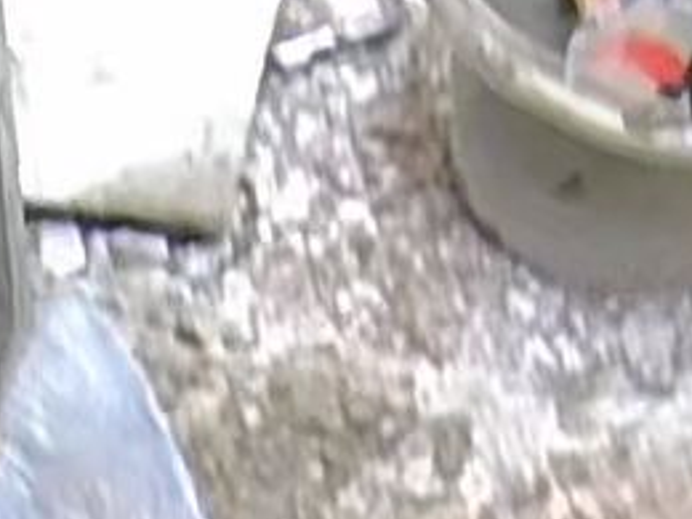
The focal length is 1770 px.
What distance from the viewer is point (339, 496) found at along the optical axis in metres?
0.810

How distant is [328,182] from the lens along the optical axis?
980 millimetres

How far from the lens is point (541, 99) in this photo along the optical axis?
817 mm

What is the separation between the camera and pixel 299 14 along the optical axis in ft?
3.452

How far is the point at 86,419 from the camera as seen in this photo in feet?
1.879

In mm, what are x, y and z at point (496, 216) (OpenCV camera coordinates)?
(79, -23, 947)

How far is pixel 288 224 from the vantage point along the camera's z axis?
3.119ft

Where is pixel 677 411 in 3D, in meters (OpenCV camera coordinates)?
(0.161, 0.074, 0.874)

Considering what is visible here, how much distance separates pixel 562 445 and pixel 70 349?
33.4 centimetres

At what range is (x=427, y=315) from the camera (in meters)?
0.911

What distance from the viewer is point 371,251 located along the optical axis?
94.4 centimetres

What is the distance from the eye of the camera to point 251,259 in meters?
0.922

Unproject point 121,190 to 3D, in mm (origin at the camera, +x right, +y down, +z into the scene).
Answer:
(-114, -35, 893)
